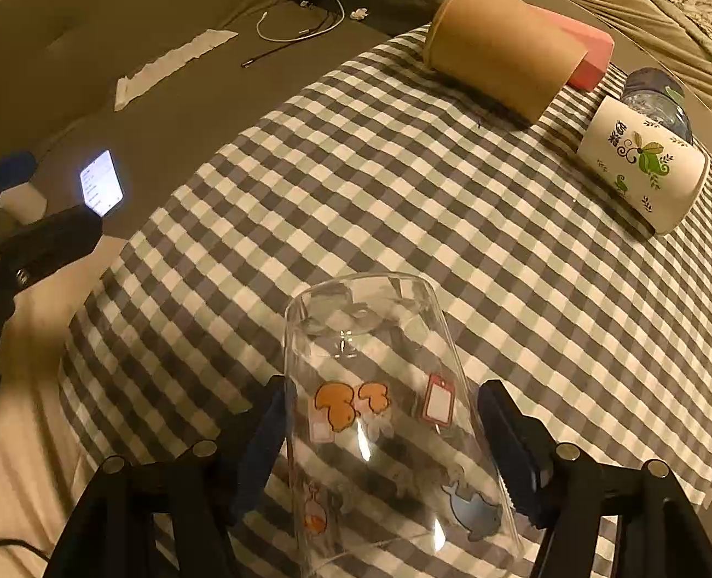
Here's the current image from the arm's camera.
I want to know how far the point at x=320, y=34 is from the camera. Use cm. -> 57.0 cm
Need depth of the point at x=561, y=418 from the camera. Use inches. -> 5.1 in
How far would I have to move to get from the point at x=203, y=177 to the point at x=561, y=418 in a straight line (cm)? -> 23.0 cm
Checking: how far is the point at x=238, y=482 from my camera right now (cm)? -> 6.4 cm
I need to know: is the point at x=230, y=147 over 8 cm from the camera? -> yes
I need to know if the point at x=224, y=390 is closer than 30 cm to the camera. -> yes
